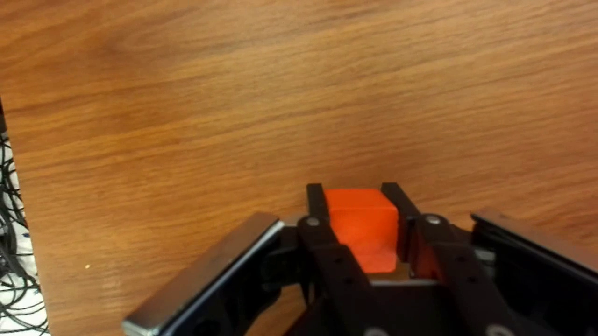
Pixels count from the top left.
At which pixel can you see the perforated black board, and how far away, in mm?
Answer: I don't see a perforated black board.
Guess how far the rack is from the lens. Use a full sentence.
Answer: I don't see the rack anywhere in the frame.
